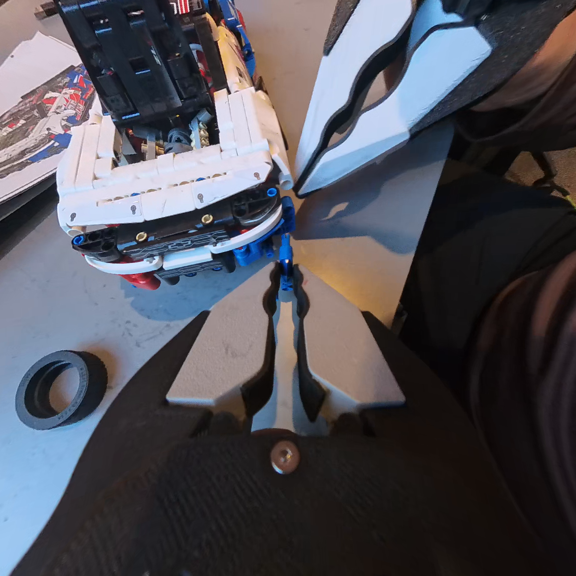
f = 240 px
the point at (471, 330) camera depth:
25cm.
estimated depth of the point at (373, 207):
19cm.
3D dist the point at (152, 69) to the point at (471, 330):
33cm.
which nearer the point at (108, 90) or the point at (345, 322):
The point at (345, 322).
